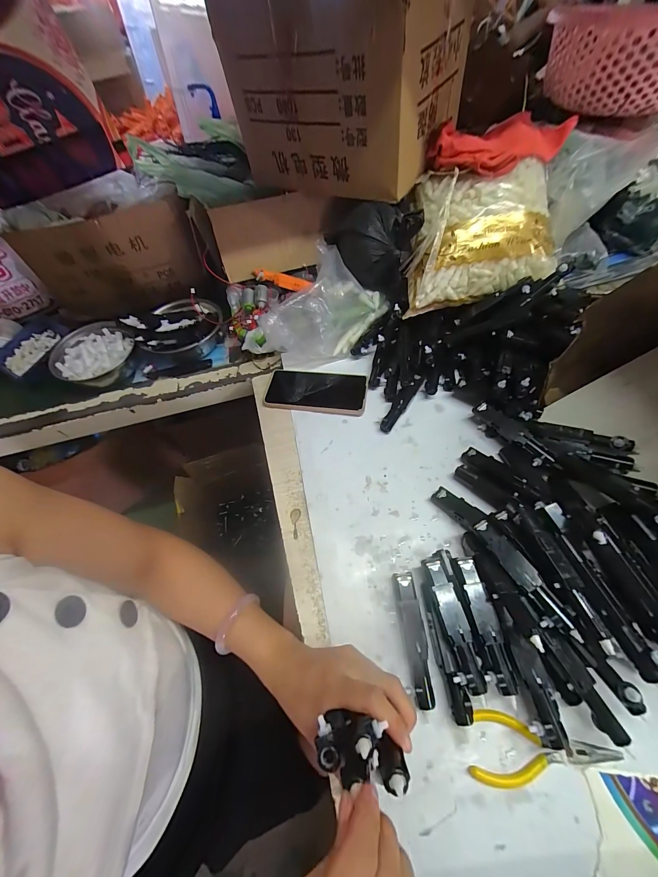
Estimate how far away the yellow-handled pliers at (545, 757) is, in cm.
27.2
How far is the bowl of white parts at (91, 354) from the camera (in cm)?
56.7
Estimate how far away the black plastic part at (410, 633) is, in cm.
32.9
